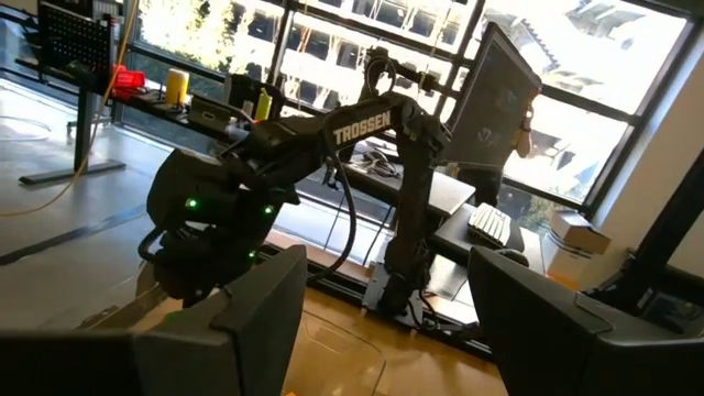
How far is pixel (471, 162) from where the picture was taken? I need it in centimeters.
Pixel (471, 162) sits about 114.7 centimeters away.
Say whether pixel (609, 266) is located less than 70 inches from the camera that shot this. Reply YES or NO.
NO
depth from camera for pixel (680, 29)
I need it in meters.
Roughly 2.804 meters from the viewpoint.
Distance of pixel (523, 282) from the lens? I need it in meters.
The depth is 0.079 meters.
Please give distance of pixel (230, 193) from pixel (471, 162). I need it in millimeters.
Somewhere around 927 millimeters.
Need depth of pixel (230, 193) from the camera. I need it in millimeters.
It's 380 millimeters away.
